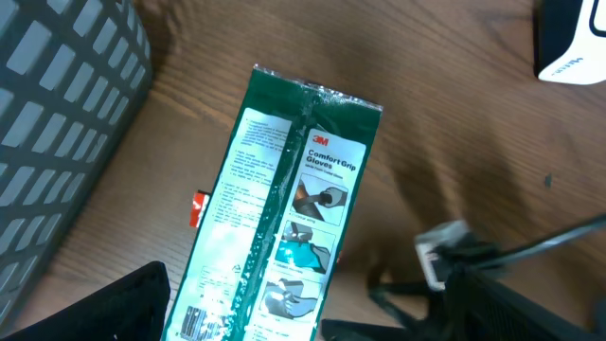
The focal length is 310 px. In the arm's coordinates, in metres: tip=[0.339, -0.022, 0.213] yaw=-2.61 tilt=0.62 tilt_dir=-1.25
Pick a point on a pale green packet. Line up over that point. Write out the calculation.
Pale green packet: at (253, 289)
Spot straight below the gripper: (272, 238)
Error right in the picture ≈ -0.017 m
Error up in the picture ≈ -0.047 m
Picture right, in the arm's axes = (cos(yaw), sin(yaw)) = (cos(-2.61), sin(-2.61)) = (-0.862, -0.507)
Picture up, in the arm's axes = (-sin(yaw), cos(yaw)) = (0.507, -0.862)
Move = error right · picture right + error up · picture up = -0.017 · (-0.862, -0.507) + (-0.047) · (0.507, -0.862) = (-0.009, 0.049) m
New position = tip + move = (0.339, -0.022) + (-0.009, 0.049) = (0.330, 0.027) m
Length of the move = √((-0.009)² + 0.049²) = 0.050 m
Lined up before moving (within 0.02 m)? 0.050 ≥ 0.02, so no
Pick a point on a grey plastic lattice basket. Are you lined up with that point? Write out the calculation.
Grey plastic lattice basket: at (77, 66)
Spot straight below the gripper: (272, 238)
Error right in the picture ≈ -0.133 m
Error up in the picture ≈ 0.113 m
Picture right, in the arm's axes = (cos(yaw), sin(yaw)) = (cos(-2.61), sin(-2.61)) = (-0.862, -0.507)
Picture up, in the arm's axes = (-sin(yaw), cos(yaw)) = (0.507, -0.862)
Move = error right · picture right + error up · picture up = -0.133 · (-0.862, -0.507) + 0.113 · (0.507, -0.862) = (0.172, -0.030) m
New position = tip + move = (0.339, -0.022) + (0.172, -0.030) = (0.511, -0.052) m
Length of the move = √(0.172² + (-0.030)²) = 0.175 m
Lined up (within 0.02 m)? 0.175 ≥ 0.02, so no
